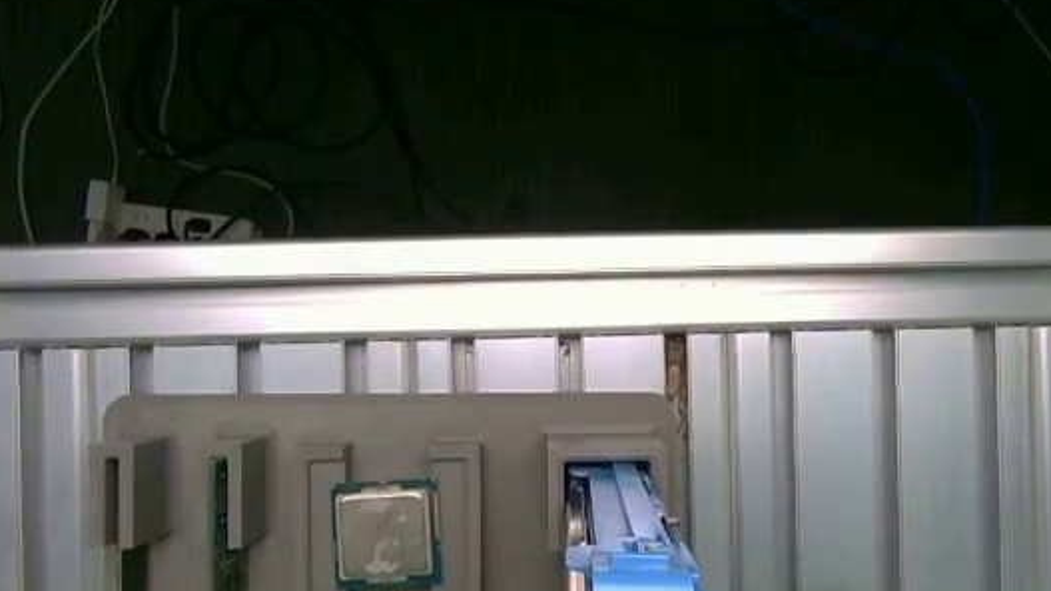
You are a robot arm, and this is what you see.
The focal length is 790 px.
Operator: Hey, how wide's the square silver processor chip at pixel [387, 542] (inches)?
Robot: 1.3in wide.
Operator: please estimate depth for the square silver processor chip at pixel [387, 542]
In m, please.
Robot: Roughly 0.273m.
